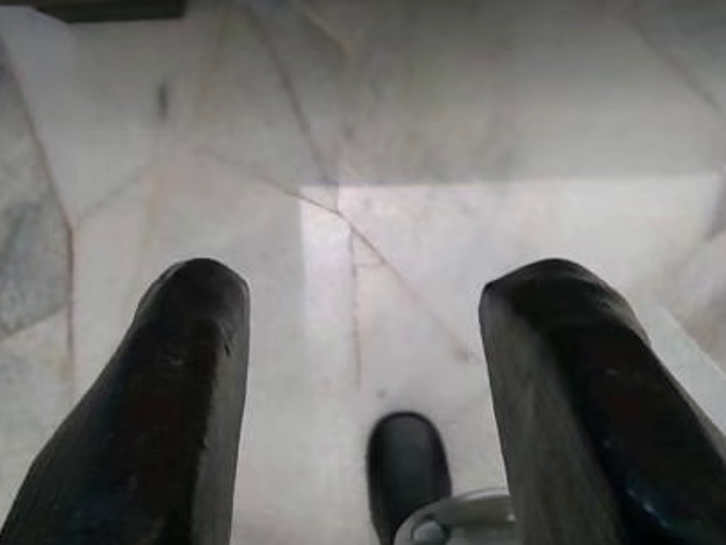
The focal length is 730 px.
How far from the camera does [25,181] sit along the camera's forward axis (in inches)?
26.74

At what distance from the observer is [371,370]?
25.80 inches

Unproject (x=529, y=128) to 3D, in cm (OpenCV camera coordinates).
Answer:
(15.4, -13.5, 68.6)

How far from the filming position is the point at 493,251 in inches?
26.36

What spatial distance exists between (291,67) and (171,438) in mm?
666

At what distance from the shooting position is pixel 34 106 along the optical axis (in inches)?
27.10

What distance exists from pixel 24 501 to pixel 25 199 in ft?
2.262

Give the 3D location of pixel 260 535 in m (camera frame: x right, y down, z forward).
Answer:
(-0.090, 0.229, 0.638)

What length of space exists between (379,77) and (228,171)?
0.168 meters

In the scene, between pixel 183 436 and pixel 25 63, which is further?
pixel 25 63

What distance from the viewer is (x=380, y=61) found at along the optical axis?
693 millimetres

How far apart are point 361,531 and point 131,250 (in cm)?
32.7

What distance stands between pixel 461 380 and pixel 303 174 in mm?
236

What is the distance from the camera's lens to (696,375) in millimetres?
660

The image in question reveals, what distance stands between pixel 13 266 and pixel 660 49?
64.6 cm

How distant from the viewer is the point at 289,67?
0.691 meters

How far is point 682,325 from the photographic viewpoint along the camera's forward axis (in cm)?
66.5

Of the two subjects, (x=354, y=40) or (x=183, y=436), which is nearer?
(x=183, y=436)

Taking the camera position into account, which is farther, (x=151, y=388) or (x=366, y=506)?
(x=366, y=506)

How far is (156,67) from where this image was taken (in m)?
0.692

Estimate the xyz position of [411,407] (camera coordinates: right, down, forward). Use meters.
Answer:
(0.041, 0.119, 0.651)
